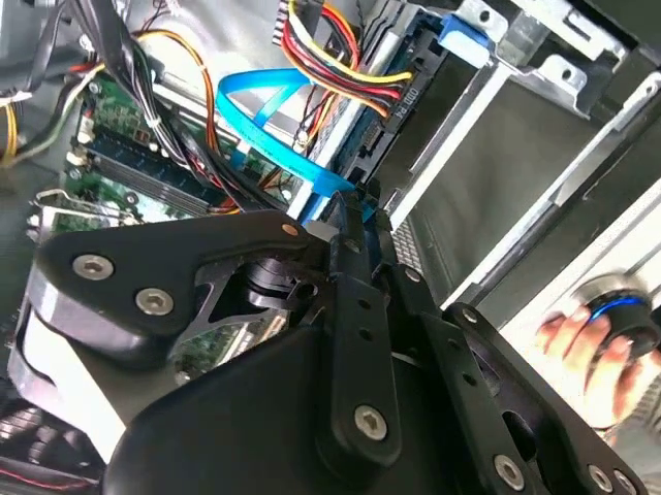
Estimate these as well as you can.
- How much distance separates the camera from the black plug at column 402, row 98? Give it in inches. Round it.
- ~6 inches.
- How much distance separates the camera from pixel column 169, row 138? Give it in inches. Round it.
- ~9 inches.
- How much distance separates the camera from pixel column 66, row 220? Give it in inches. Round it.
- ~13 inches.
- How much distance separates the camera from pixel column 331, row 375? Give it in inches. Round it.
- ~3 inches.
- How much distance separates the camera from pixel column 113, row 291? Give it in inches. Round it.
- ~3 inches.
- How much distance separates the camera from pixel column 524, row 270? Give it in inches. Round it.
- ~6 inches.
